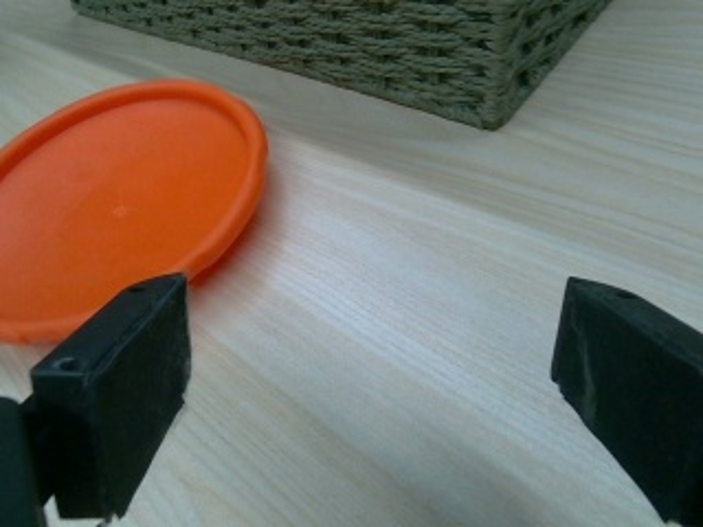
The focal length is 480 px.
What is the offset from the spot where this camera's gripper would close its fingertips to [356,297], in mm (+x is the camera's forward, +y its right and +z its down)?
(59, -1, 6)

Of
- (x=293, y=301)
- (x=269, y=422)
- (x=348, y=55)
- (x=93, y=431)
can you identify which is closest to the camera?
(x=93, y=431)

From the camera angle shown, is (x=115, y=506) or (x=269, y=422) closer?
(x=115, y=506)

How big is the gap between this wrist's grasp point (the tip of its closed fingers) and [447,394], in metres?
0.054

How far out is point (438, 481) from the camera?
0.431ft

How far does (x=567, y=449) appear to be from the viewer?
0.432 ft

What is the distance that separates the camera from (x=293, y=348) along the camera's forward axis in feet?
0.537

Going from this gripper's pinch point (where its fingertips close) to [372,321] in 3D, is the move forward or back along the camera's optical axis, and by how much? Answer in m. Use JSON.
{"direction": "forward", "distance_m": 0.052}

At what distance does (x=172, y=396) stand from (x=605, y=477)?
0.111 meters

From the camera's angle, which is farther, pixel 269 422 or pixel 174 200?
pixel 174 200

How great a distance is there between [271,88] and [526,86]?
0.133m

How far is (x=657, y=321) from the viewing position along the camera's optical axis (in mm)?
77

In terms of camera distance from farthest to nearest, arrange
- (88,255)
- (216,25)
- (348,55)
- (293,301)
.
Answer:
1. (216,25)
2. (348,55)
3. (88,255)
4. (293,301)

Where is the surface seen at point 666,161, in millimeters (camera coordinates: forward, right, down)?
(186, 119, -39)

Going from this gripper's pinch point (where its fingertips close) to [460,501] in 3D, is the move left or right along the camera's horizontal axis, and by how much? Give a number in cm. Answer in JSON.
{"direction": "right", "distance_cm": 2.6}

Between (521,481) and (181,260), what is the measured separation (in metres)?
0.132

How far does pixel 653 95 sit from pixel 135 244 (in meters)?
0.230

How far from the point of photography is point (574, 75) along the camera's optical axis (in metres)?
0.226

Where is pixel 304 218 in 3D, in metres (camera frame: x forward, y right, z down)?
(0.200, -0.020, -0.019)

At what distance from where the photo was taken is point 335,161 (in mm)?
218

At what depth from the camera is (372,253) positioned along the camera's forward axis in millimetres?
183

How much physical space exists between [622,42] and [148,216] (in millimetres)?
238

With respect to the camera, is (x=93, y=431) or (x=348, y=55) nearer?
(x=93, y=431)

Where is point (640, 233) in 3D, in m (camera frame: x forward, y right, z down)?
(0.169, 0.099, -0.010)

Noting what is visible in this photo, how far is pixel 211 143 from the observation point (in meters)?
0.223

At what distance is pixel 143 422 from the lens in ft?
0.243
